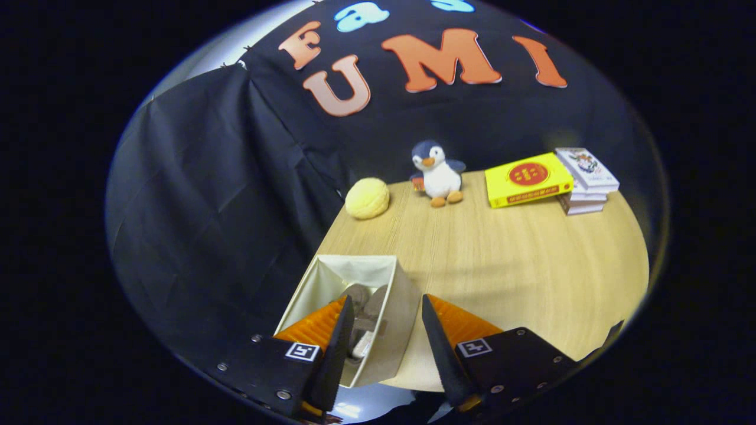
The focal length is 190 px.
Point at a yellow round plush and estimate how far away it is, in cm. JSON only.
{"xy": [367, 198], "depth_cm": 63.9}
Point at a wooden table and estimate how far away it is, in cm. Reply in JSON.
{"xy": [520, 260], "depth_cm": 35.7}
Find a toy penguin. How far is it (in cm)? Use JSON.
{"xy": [438, 173], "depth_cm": 55.0}
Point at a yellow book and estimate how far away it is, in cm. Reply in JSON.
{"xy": [527, 179], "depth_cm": 42.9}
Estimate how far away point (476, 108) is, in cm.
51.4
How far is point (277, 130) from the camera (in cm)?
80.1
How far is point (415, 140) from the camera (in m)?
0.726
